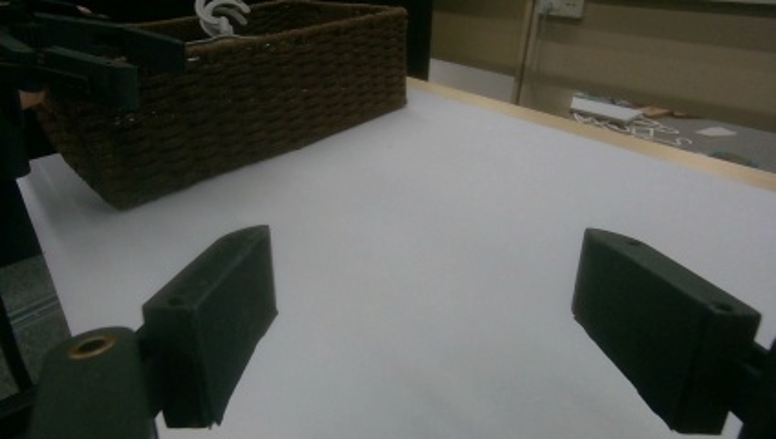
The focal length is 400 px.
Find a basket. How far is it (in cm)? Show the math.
Location: (275, 88)
Opposite edges: (66, 162), (405, 24)
Apparent size = sqrt((405 - 66)^2 + (162 - 24)^2) = 366 px
Physical size: about 40.8 cm
Depth = focal length * physical size / apparent size = 400 * 40.8 / 366 = 44.6 cm
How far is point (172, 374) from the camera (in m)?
0.070
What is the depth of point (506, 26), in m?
1.738
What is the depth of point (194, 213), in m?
0.351
